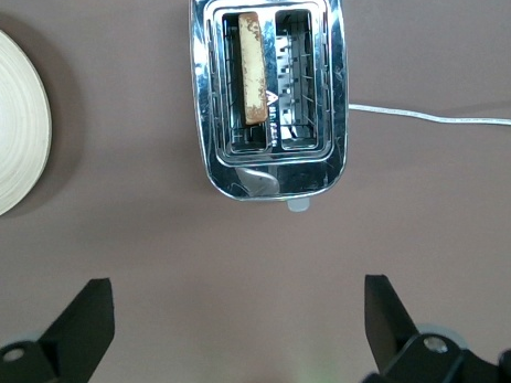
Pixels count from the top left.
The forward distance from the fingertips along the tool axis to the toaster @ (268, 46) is 27 centimeters.
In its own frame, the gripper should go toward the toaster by 1 centimeter to the right and 11 centimeters up.
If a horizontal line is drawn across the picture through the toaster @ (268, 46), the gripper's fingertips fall below it.
